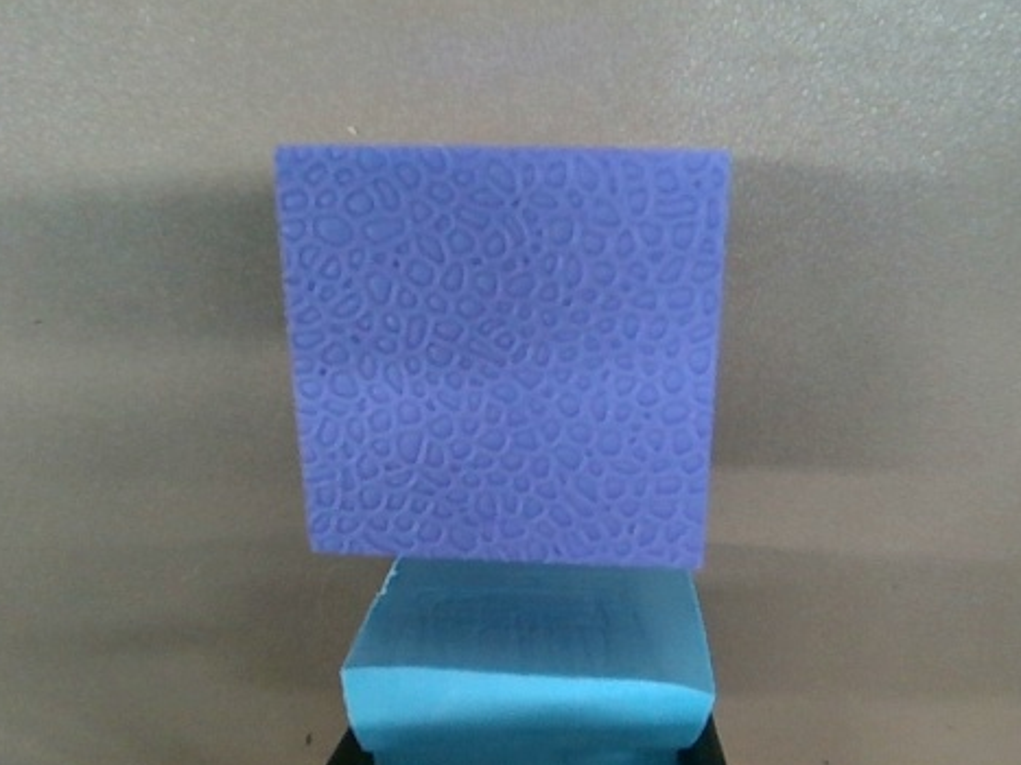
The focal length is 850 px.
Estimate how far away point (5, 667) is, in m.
0.219
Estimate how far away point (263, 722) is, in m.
0.220
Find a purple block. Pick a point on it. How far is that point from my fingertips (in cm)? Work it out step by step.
Where the fingertips would meet: pixel (533, 757), depth ≈ 16.4 cm
Purple block: pixel (503, 309), depth ≈ 11.8 cm
Ahead = object depth - fingertip depth = 11.8 - 16.4 = -4.6 cm
Right of the fingertips ≈ -0.1 cm
Down from the fingertips ≈ -7.9 cm
Distance = √(ahead² + right² + down²) = √((-4.6)² + (-0.1)² + (-7.9)²) = 9.1 cm
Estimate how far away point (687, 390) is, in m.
0.120
